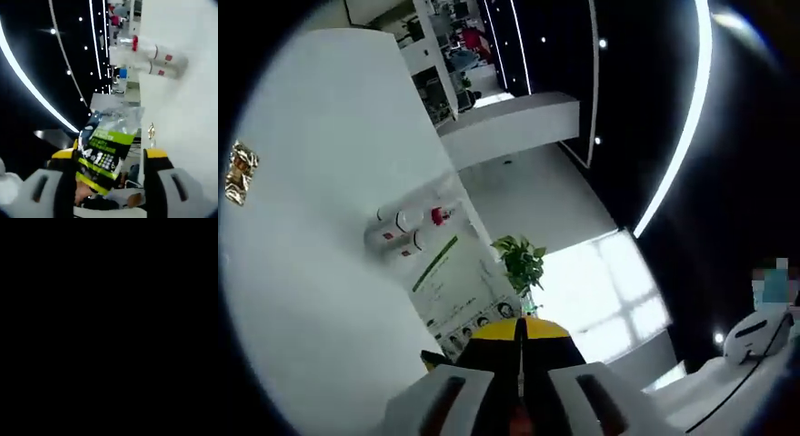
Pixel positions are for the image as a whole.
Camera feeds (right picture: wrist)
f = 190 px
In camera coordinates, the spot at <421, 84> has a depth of 2.14 m.
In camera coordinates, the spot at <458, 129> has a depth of 2.30 m.
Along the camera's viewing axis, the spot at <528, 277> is 1.07 m out.
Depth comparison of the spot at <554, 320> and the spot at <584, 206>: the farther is the spot at <584, 206>.
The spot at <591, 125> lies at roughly 2.48 m from the camera.
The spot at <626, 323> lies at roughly 2.01 m from the camera.
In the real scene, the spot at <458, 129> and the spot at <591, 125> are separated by 1.97 m, point to point.
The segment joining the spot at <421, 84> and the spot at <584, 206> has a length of 3.37 m.
